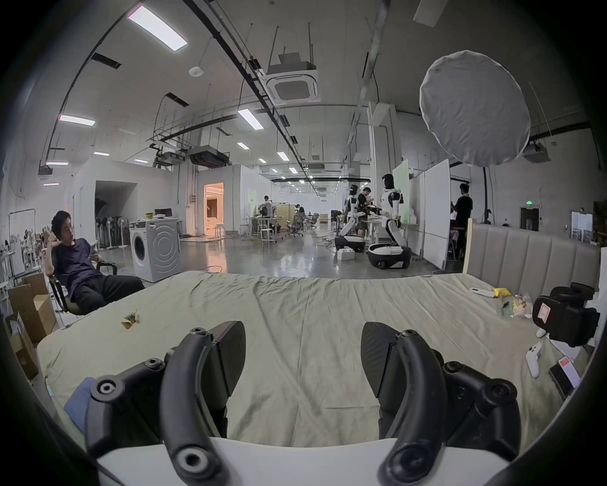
[INFO] closest to lens, the surface at 348,394 or the surface at 289,141: the surface at 348,394
[INFO] the surface at 454,216 distance from lens: 121 in
[INFO] the surface at 315,264 camera range: 127 in
[INFO] estimated depth of the surface at 240,382: 12 in
